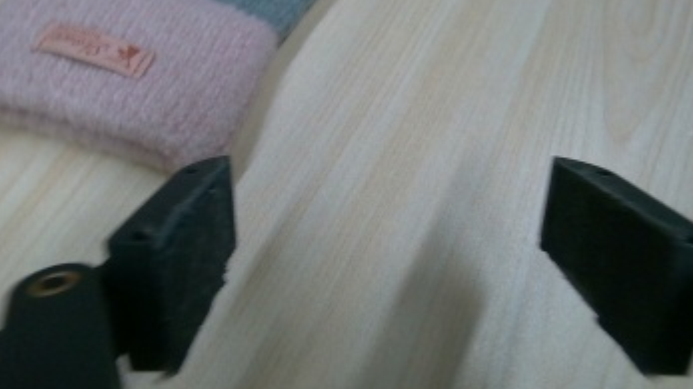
the small pink label distance from lens = 126 mm
the small pink label len = 32 mm
